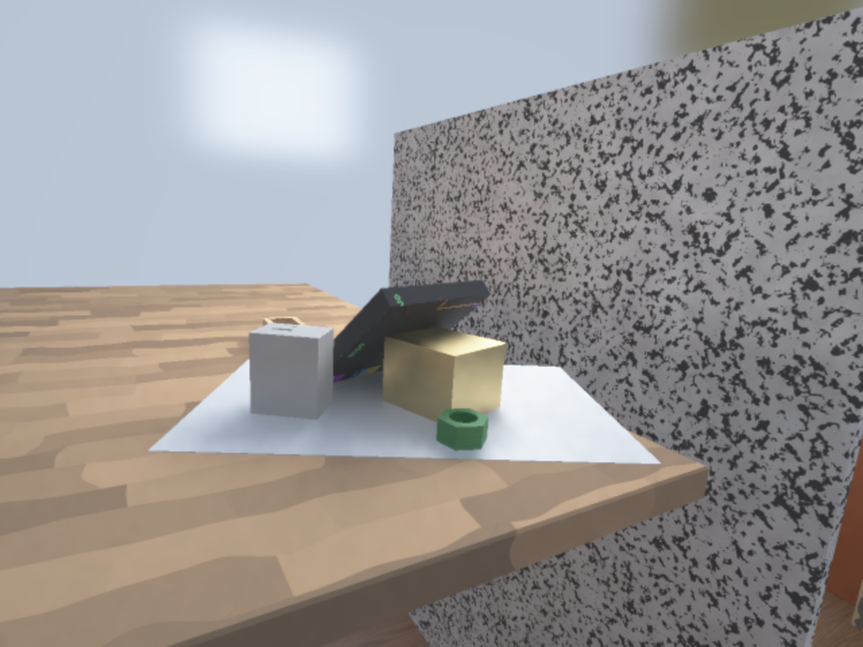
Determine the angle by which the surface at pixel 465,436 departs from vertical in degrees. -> 0 degrees
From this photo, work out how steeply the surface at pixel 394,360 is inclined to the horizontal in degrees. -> 90 degrees
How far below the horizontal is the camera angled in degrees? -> 12 degrees
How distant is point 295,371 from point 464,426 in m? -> 0.156 meters
